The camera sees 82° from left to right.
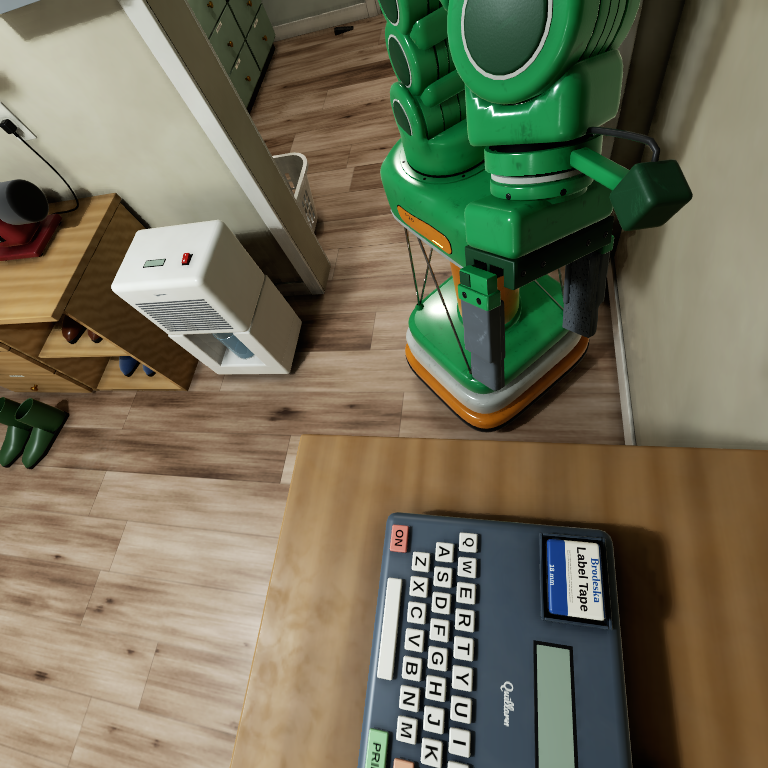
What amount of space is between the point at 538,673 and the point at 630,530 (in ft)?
0.587

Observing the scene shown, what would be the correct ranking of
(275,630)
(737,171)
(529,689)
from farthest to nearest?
1. (737,171)
2. (275,630)
3. (529,689)

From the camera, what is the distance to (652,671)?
41.5cm

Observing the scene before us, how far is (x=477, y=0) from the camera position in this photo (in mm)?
215

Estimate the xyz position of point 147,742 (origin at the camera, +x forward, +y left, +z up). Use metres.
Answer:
(1.304, 0.703, -1.066)

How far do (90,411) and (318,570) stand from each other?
189.1 centimetres

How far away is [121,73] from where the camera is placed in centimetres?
114.9

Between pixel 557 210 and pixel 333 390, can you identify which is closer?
pixel 557 210

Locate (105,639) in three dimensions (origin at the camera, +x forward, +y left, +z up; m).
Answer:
(1.479, 0.939, -0.862)

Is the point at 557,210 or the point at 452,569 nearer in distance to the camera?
the point at 557,210

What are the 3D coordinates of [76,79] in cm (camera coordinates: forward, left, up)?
(117.9, 82.7, 81.9)

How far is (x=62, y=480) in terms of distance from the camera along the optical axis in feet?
6.016

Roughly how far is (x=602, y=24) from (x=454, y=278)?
2.998 feet

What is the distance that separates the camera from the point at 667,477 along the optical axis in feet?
1.585

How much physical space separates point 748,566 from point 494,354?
360 mm

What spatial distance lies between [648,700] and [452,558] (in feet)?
0.700

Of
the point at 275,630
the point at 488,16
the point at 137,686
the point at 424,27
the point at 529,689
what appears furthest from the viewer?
the point at 137,686

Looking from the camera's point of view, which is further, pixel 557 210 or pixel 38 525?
pixel 38 525

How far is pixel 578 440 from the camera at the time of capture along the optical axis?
1.357 meters

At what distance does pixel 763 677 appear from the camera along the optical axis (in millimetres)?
393

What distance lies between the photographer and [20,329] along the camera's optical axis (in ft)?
5.542

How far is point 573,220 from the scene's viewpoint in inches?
11.22

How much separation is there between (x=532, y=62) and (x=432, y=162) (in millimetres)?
570
